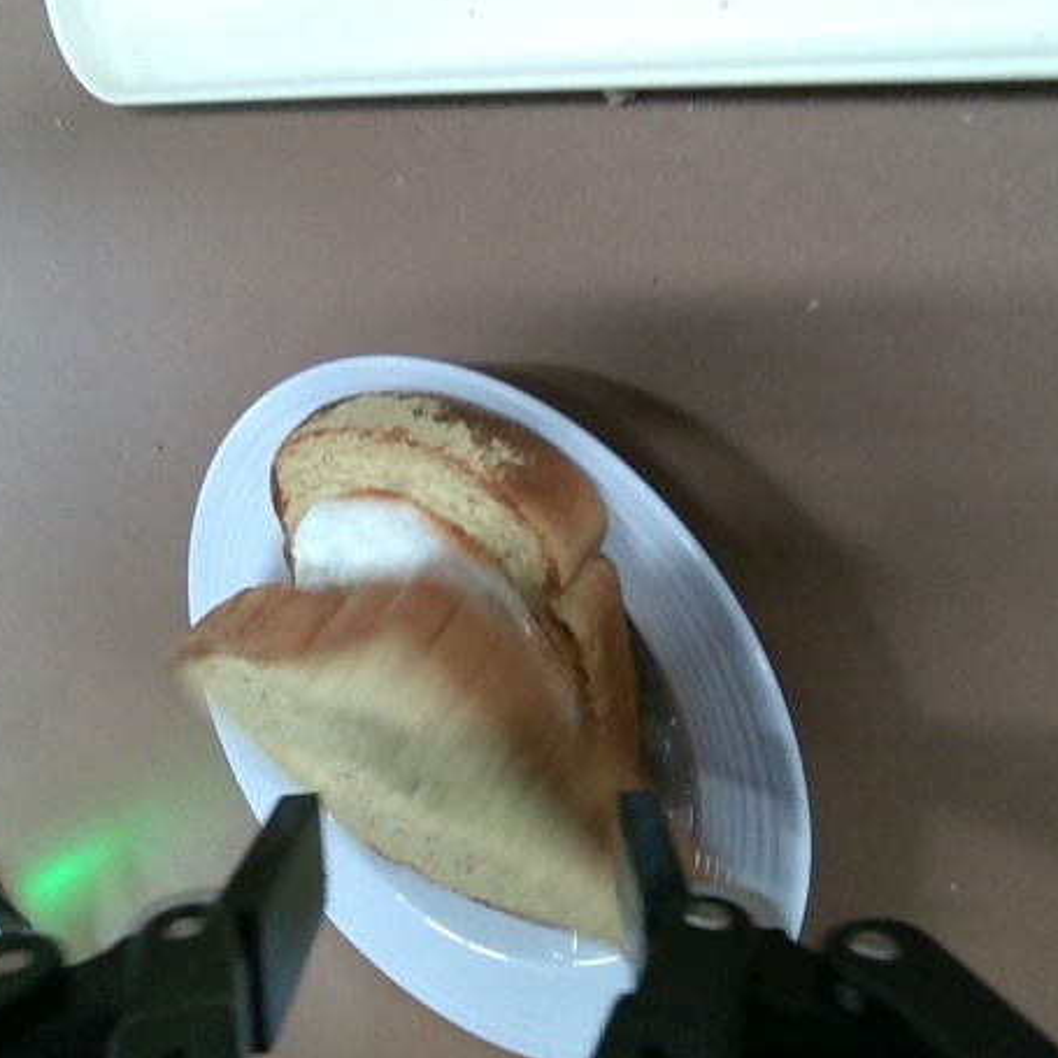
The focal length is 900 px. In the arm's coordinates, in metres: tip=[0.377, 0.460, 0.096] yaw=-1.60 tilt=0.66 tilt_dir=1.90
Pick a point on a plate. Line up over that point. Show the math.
Plate: pixel (721, 689)
Where the gripper would land: (636, 687)
Error right in the picture ≈ 0.019 m
Error up in the picture ≈ 0.004 m
Picture right, in the arm's axes = (cos(yaw), sin(yaw)) = (cos(-1.60), sin(-1.60)) = (-0.029, -1.000)
Picture up, in the arm's axes = (-sin(yaw), cos(yaw)) = (1.000, -0.029)
Move = error right * picture right + error up * picture up = 0.019 * (-0.029, -1.000) + 0.004 * (1.000, -0.029) = (0.003, -0.019) m
New position = tip + move = (0.377, 0.460) + (0.003, -0.019) = (0.380, 0.441) m
Distance to move = sqrt(0.003^2 + (-0.019)^2) = 0.019 m
Lined up to begin with (within 0.02 m)? 0.019 < 0.02, so yes
